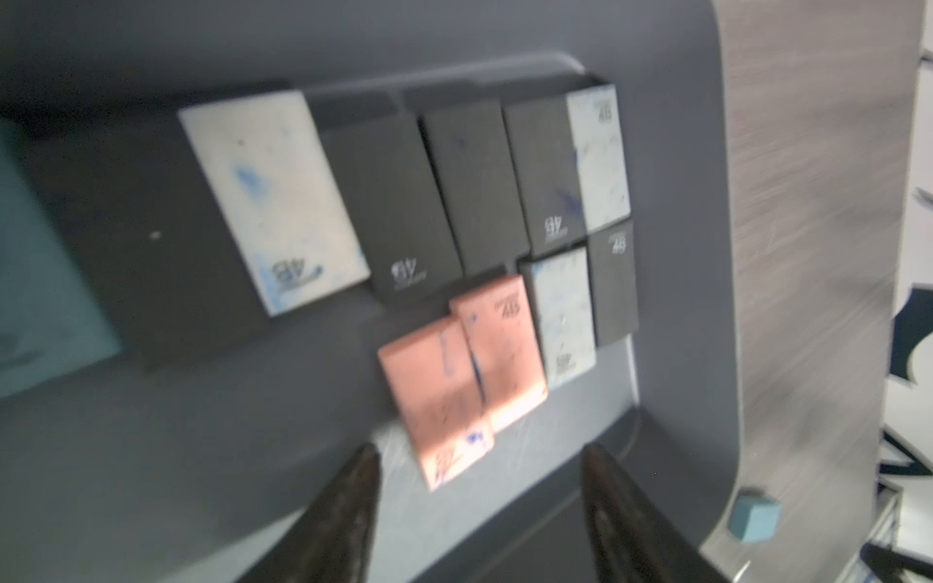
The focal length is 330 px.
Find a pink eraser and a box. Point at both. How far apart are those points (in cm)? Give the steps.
Pink eraser: at (425, 361), depth ≈ 9.3 cm
Box: at (464, 132), depth ≈ 9.1 cm
Gap across the image ≈ 6.1 cm
Depth gap = 9.3 - 9.1 = 0.2 cm
Distance = √(gap across the image² + depth gap²) = √(6.1² + 0.2²) = 6.1 cm
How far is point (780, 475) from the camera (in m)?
0.26
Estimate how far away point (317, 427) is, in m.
0.09
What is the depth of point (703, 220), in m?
0.11
